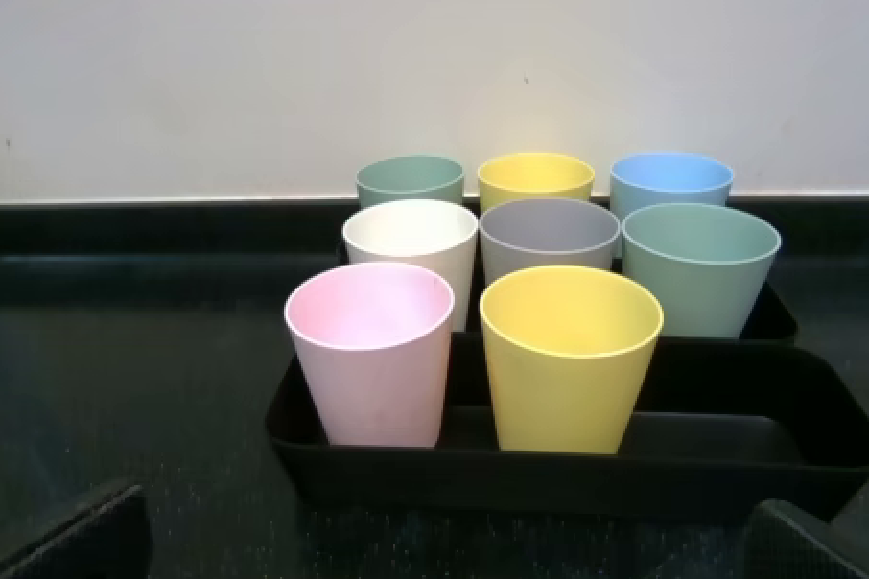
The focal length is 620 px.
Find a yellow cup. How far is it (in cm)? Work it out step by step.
Pixel: (572, 319)
Opposite edges: (566, 452), (573, 268)
Apparent span = √((573 − 566)² + (452 − 268)²) = 184 px
Physical span ≈ 8.4 cm
Distance from the camera = focal length × physical span / apparent span = 620 × 8.4 / 184 = 28.3 cm
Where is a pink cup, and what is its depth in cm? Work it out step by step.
Pixel: (369, 311)
Opposite edges: (369, 263), (369, 443)
Apparent span = 443 − 263 = 180 px
Physical span ≈ 8.4 cm
Distance from the camera = focal length × physical span / apparent span = 620 × 8.4 / 180 = 28.9 cm
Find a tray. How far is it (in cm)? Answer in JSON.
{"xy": [752, 426], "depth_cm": 31.4}
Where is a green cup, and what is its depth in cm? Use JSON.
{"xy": [411, 175], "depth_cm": 45.0}
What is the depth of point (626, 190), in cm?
37.6
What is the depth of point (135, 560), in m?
0.096
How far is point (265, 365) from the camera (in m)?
0.396
